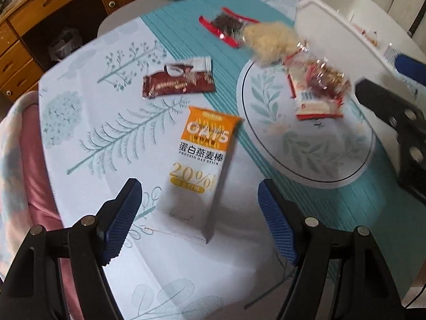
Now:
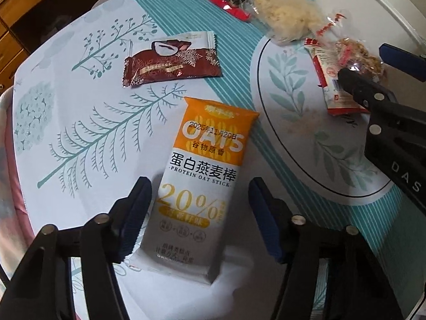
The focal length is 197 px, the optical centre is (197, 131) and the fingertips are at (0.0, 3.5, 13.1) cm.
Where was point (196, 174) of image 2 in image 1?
[196, 156]
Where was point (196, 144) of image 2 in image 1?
[196, 137]
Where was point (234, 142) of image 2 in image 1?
[222, 136]
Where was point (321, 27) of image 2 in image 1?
[295, 50]
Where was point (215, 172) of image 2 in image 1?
[209, 155]
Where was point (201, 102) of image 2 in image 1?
[199, 110]
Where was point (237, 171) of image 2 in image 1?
[224, 155]
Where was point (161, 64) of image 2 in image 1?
[171, 82]
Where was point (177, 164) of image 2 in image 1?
[183, 150]
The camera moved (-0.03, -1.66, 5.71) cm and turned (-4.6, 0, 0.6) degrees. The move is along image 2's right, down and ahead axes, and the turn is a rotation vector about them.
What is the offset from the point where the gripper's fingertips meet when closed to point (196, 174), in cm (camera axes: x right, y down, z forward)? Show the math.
In image 1: (196, 156)
Lens distortion: small
Without the rotation = (196, 156) rotated by (4.6, 0, -0.6) degrees = (196, 140)
Parallax in y = 140 - 174 = -34 px
Pixels from centre = 140 - 131 = 9 px
Depth = (focal length * move down - pixels from centre * move ahead) / parallax = (197 * (-1.66) - 9 * 5.71) / (-34) = (-327.02 - 51.39) / (-34) = -378.41 / (-34) = 11.1 cm
Right of the camera = (x - centre x) * depth / focal length = (196 - 197) * 11.1 / 197 = -0.1 cm
Down from the camera = (y - centre y) * depth / focal length = (174 - 131) * 11.1 / 197 = 2.4 cm
Offset = (right, down, depth) - fingertips = (-0.1, 2.4, 11.1) - (0.0, 3.5, 13.1) = (-0.1, -1.1, -2.0) cm
Is that point where the fingertips would close? maybe
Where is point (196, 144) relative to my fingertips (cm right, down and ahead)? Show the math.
In image 1: (196, 137)
Lens distortion: small
Without the rotation = (196, 137) rotated by (4.6, 0, -0.6) degrees = (196, 121)
Parallax in y = 121 - 144 = -23 px
Pixels from centre = 121 - 131 = -10 px
Depth = (focal length * move down - pixels from centre * move ahead) / parallax = (197 * (-1.66) - (-10) * 5.71) / (-23) = (-327.02 - (-57.1)) / (-23) = -269.92 / (-23) = 11.7 cm
Right of the camera = (x - centre x) * depth / focal length = (196 - 197) * 11.7 / 197 = -0.1 cm
Down from the camera = (y - centre y) * depth / focal length = (144 - 131) * 11.7 / 197 = 0.8 cm
Offset = (right, down, depth) - fingertips = (-0.1, 0.8, 11.7) - (0.0, 3.5, 13.1) = (-0.1, -2.7, -1.4) cm
Is that point where the fingertips would close? no
